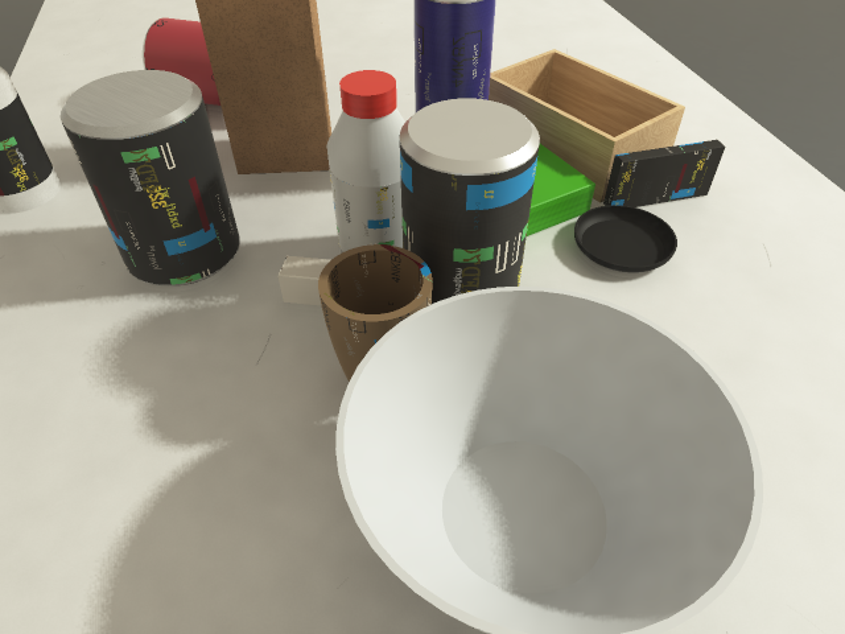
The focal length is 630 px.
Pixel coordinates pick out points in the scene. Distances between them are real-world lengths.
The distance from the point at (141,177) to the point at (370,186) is 122 mm.
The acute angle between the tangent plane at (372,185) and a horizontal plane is 89 deg.
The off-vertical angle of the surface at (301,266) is 90 deg.
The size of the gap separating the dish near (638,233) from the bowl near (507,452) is 121 mm.
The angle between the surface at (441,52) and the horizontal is 90 deg.
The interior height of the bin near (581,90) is 45 mm.
